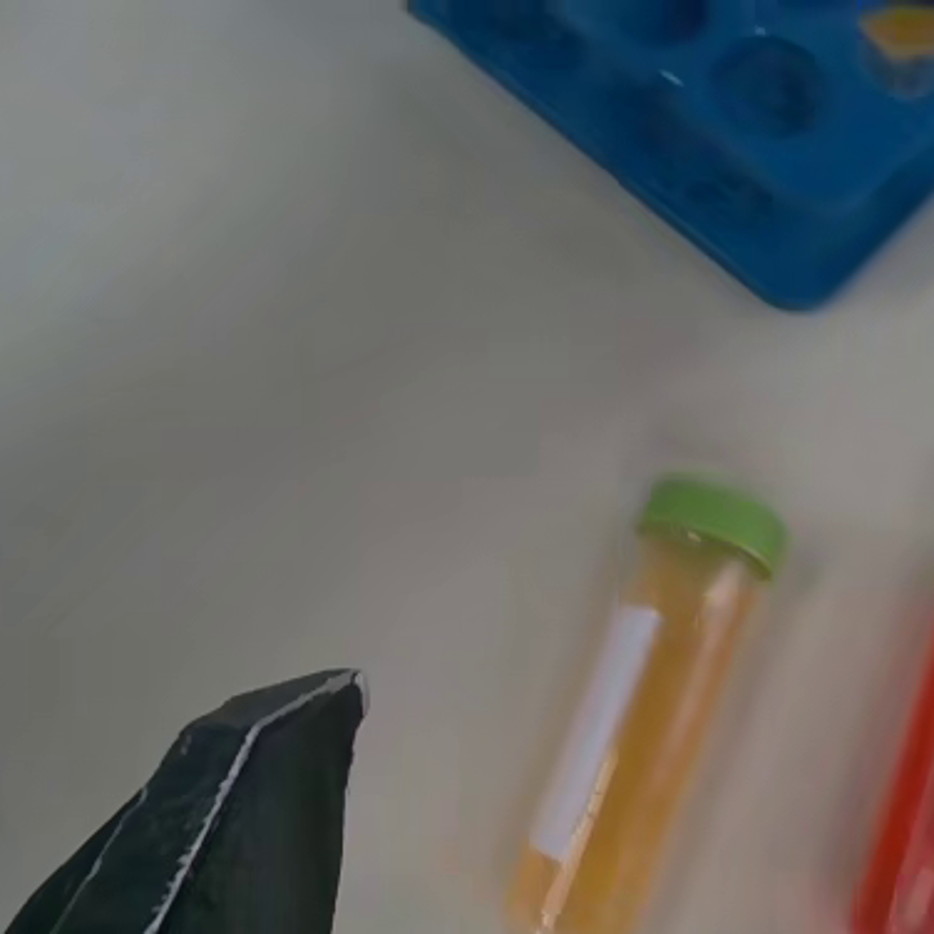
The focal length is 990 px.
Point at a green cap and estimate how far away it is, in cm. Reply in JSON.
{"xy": [714, 510], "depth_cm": 21.9}
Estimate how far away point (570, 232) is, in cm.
26.4
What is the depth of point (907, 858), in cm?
21.0
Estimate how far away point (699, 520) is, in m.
0.218
